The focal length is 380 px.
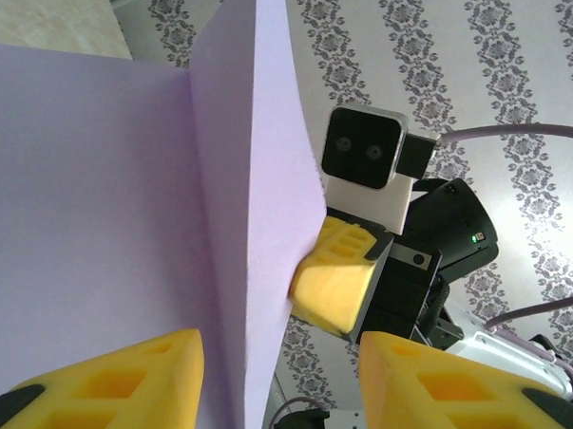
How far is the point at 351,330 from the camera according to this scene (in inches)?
6.33

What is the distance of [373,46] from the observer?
677 millimetres

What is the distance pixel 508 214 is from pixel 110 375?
0.785 m

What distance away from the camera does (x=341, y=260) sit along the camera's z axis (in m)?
0.158

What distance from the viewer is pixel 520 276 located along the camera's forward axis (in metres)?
0.732

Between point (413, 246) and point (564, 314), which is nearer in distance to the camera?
point (413, 246)

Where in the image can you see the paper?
[95, 220]

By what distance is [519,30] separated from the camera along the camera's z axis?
2.136 ft

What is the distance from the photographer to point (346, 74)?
27.19 inches

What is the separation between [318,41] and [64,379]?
0.718 metres

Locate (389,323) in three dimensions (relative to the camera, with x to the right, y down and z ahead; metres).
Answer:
(0.057, 0.061, 0.210)

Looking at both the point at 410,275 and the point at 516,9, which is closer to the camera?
the point at 410,275

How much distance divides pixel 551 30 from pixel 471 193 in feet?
1.923

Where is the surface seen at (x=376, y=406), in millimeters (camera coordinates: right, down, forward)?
(19, 41, 80)

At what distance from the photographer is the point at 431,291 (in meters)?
0.299

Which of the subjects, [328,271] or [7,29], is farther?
[7,29]

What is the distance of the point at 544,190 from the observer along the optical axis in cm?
69.7
